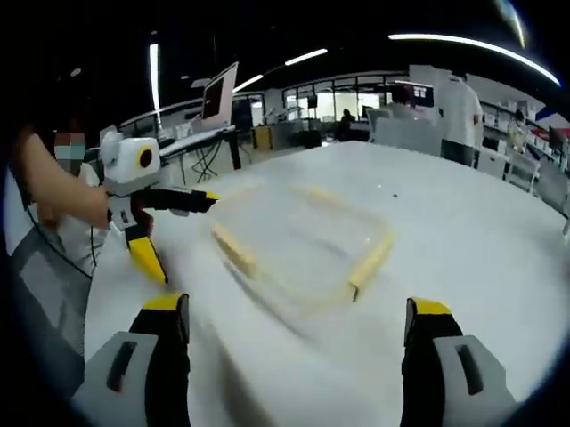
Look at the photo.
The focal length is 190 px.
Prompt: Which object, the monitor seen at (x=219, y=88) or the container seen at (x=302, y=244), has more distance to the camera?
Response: The monitor

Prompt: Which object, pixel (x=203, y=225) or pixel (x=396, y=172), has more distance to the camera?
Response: Pixel (x=396, y=172)

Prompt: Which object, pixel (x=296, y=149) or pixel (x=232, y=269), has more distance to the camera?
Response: Pixel (x=296, y=149)

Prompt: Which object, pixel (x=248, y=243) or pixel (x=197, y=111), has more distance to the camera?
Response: Pixel (x=197, y=111)

